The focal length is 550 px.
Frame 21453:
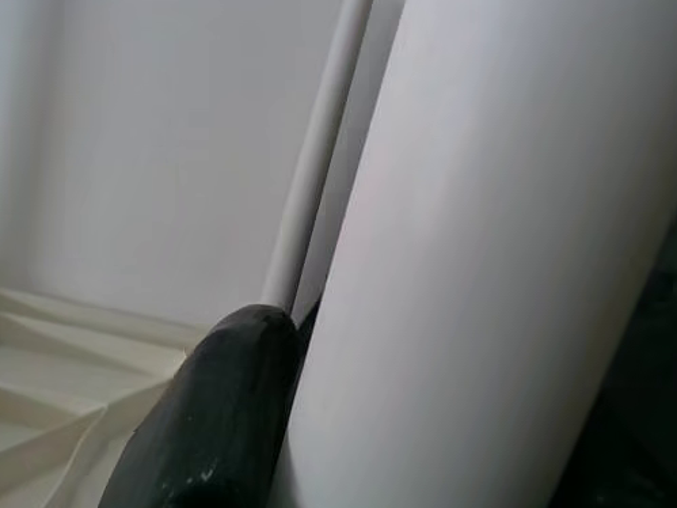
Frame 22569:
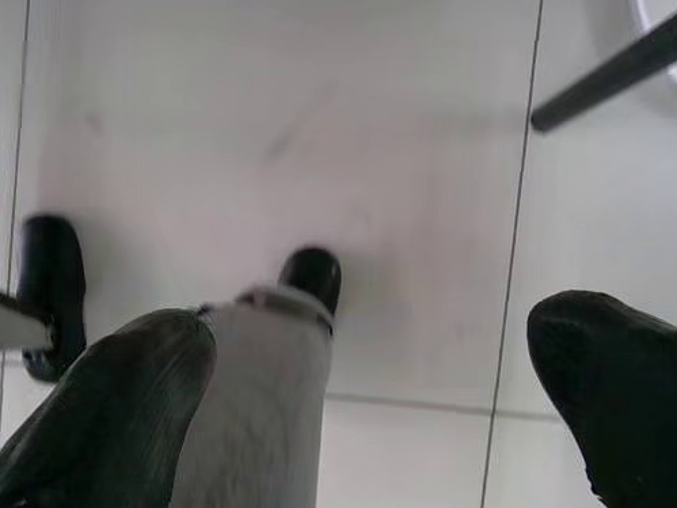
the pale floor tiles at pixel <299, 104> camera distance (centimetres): 59.3
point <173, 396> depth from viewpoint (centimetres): 8.2
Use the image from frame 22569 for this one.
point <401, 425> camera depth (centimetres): 60.2
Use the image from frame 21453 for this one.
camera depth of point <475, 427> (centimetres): 5.6
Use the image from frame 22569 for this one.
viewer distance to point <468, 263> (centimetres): 59.2
